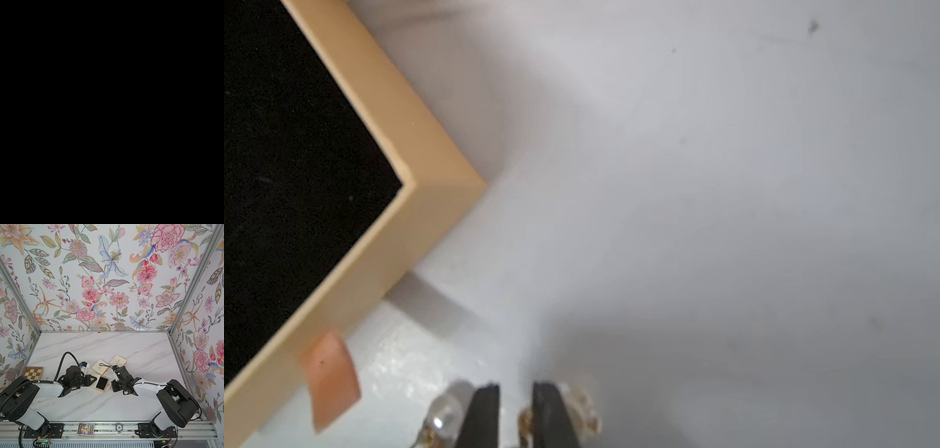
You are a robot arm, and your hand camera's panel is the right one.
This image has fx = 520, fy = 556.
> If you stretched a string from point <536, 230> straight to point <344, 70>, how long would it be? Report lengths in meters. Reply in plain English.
A straight line from point <536, 230> to point <344, 70> would be 0.051 m long.
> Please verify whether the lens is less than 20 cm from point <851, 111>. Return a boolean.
true
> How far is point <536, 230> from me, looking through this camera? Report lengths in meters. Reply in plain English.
The range from the camera to point <536, 230> is 0.115 m.
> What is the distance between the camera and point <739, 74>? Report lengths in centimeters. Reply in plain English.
Relative to the camera, point <739, 74> sits at a depth of 10.7 cm.
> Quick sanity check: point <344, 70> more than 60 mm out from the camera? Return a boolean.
true
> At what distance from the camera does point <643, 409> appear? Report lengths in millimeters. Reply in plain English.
Point <643, 409> is at a depth of 113 mm.
